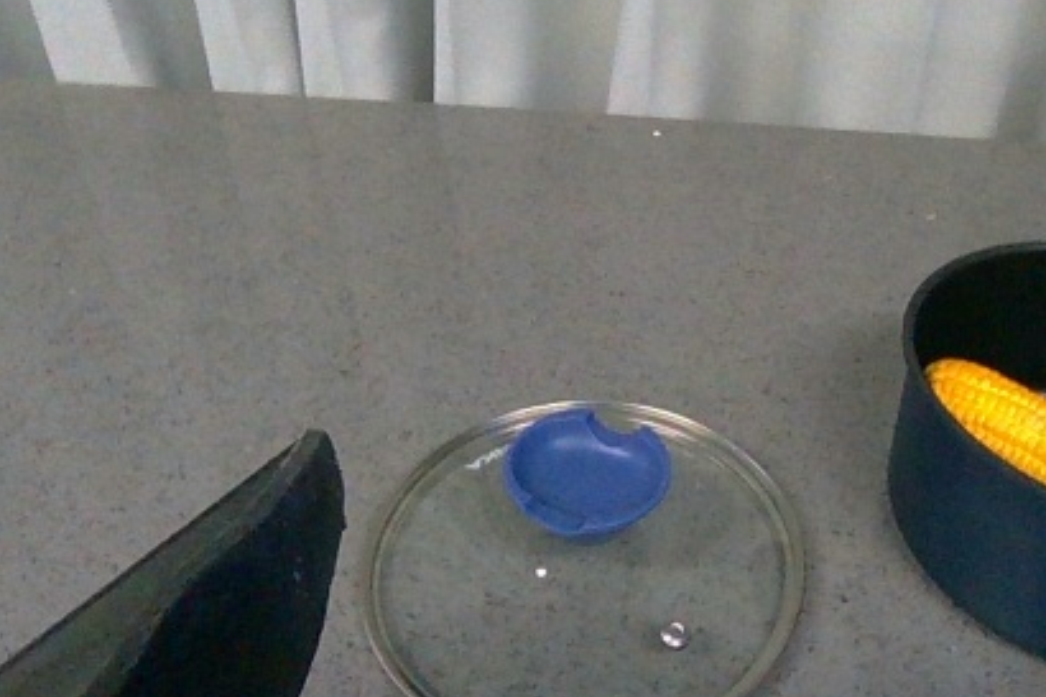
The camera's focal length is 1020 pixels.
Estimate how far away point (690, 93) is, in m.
0.738
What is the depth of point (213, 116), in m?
0.746
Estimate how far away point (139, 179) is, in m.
0.661
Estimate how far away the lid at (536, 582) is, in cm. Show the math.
True size ≈ 16.5 cm
Edge pixels: (366, 582), (802, 582)
Size in the image = 802 - 366 = 436 px
Depth = focal length * true size / size in the image = 1020 * 16.5 / 436 = 38.6 cm
